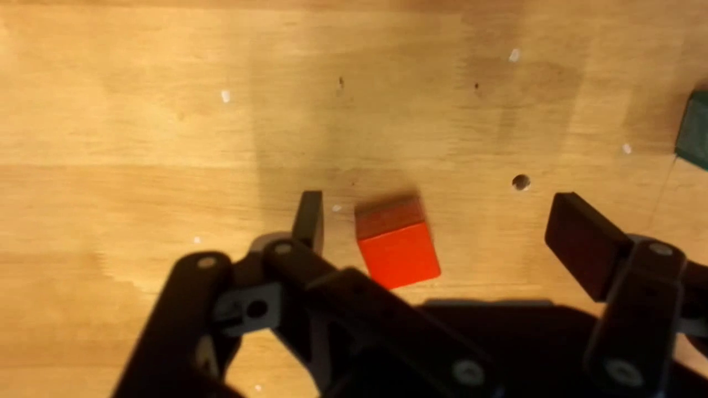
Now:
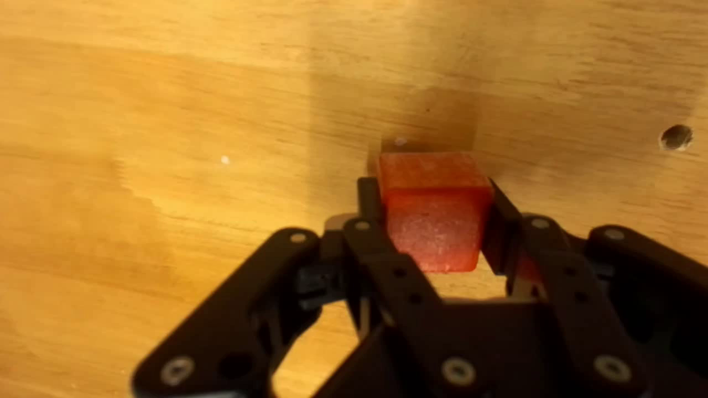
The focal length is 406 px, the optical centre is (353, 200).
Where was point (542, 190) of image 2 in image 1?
[443, 230]
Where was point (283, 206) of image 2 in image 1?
hidden
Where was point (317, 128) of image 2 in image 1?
[271, 206]
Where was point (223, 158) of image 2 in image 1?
[196, 238]
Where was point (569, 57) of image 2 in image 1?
[442, 140]
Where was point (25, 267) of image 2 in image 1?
[3, 364]
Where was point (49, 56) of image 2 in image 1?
[33, 176]
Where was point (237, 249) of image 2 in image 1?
hidden
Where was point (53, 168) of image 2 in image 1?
[35, 269]
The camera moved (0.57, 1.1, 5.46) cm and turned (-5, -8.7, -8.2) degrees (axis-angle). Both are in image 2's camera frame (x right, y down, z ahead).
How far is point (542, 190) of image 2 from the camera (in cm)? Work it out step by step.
Match in image 1: (443, 230)
Lens distortion: small
Corrected for the turn = (443, 230) rotated by (5, 8.7, 8.2) degrees = (507, 213)
Parallax in x = 507 - 542 = -35 px
Pixels from centre = 507 - 353 = 154 px
Depth = (focal length * move right - pixels from centre * move ahead) / parallax = (406 * 0.57 - 154 * 5.46) / (-35) = (231.42 - 840.84) / (-35) = -609.42 / (-35) = 17.4 cm
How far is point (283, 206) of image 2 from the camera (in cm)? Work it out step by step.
Match in image 1: hidden, so can't triangulate
Depth ~ 19.7 cm
